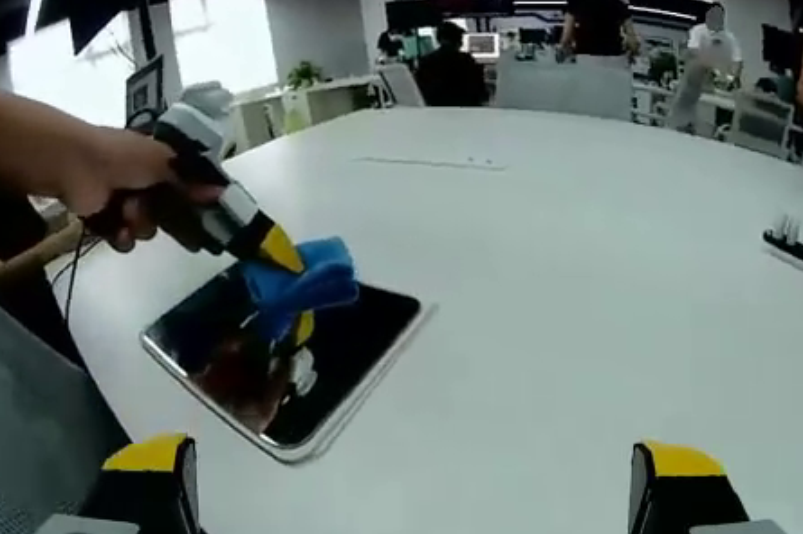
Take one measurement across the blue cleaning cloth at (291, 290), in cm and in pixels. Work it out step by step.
Physical span: about 8.5 cm
Edges: (255, 303), (354, 270)
Span in pixels = sqrt((354 - 255)^2 + (303 - 270)^2) = 104 px
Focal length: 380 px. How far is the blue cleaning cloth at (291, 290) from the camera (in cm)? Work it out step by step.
Distance = focal length * physical span / span in pixels = 380 * 8.5 / 104 = 31.1 cm
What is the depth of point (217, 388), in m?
0.232
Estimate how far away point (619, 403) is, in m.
0.187
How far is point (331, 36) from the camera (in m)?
4.896
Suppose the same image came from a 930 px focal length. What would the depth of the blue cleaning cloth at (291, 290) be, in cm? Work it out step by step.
Distance = focal length * physical span / span in pixels = 930 * 8.5 / 104 = 76.0 cm
